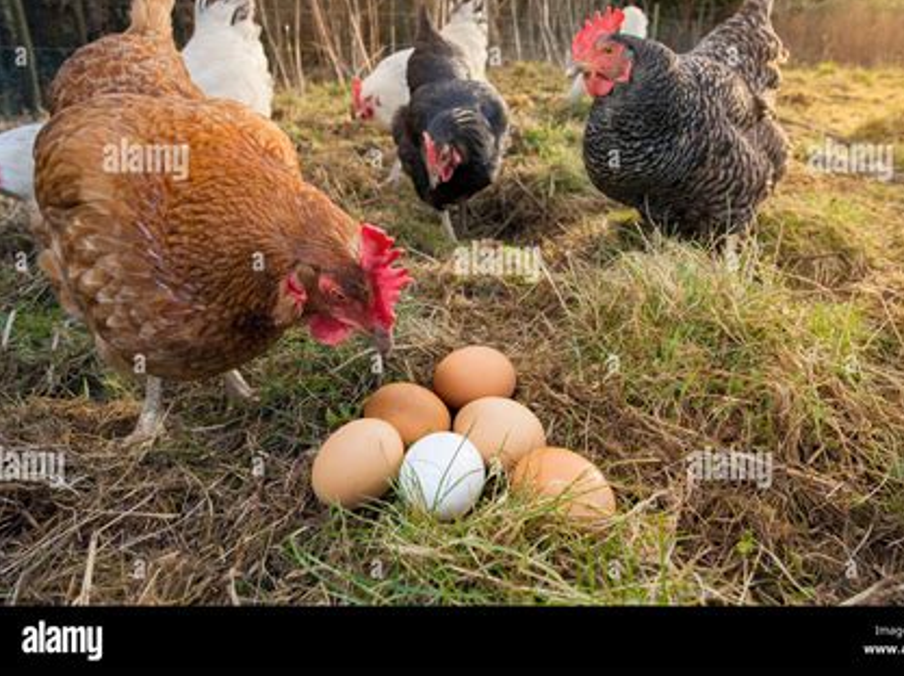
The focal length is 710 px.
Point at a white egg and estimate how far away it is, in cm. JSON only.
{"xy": [443, 475], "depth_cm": 36.6}
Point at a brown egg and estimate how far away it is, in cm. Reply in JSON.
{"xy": [564, 482], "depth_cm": 37.0}
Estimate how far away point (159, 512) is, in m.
0.406
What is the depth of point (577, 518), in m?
0.360
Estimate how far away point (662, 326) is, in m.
0.506
